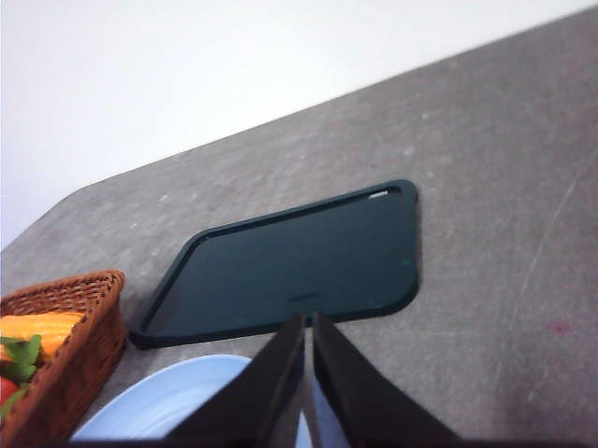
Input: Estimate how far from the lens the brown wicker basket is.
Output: Its depth is about 311 millimeters.
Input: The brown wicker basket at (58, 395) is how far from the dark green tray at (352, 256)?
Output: 244 millimeters or so.
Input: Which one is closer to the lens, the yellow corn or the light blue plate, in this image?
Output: The light blue plate, by the look of it.
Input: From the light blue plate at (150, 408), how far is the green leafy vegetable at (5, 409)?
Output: About 116 millimeters, straight-line.
